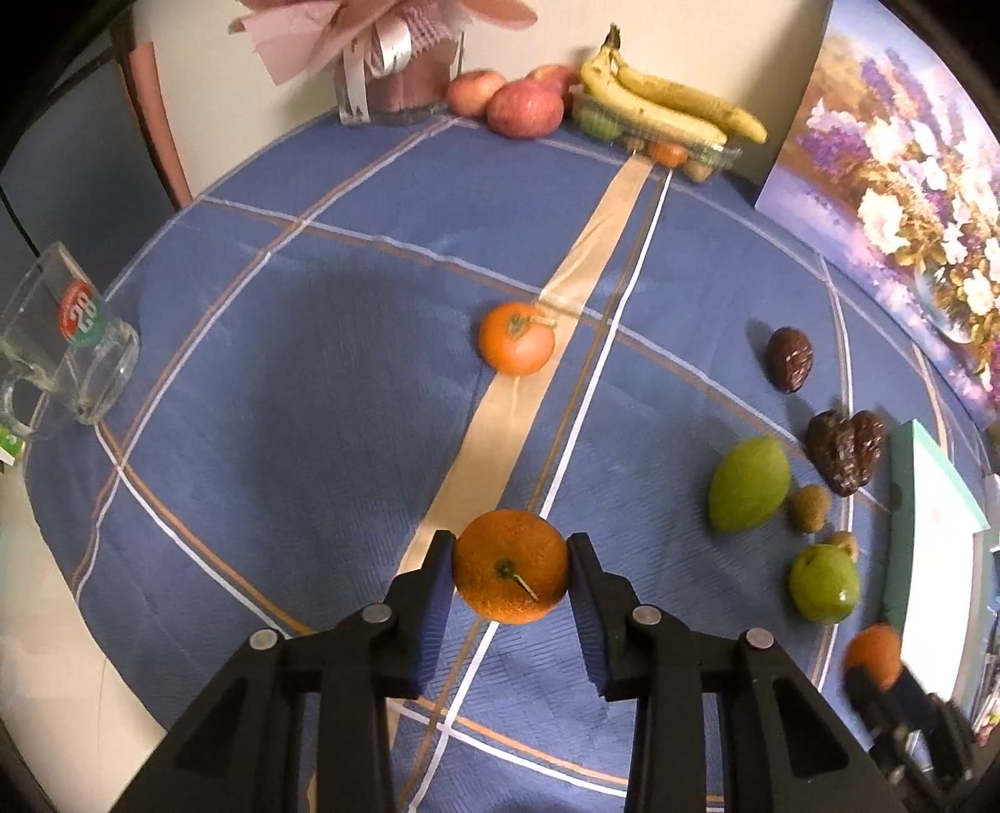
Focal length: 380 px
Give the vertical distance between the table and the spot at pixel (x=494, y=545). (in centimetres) 5.0 cm
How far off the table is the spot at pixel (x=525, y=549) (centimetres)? 5.1 cm
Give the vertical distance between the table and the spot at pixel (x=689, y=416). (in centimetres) 0.0 cm
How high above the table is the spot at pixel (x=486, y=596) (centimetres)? 4.5 cm
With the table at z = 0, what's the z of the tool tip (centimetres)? 2.5 cm
